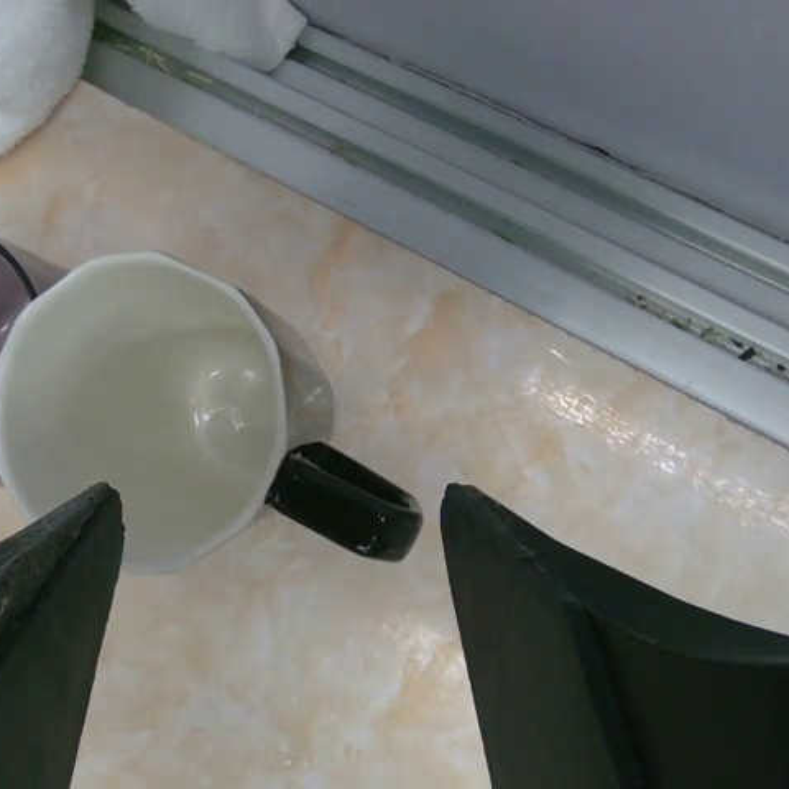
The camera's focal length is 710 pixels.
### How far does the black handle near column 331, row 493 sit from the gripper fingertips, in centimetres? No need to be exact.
4

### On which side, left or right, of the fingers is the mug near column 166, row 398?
left

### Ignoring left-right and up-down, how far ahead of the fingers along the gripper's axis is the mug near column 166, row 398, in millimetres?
108

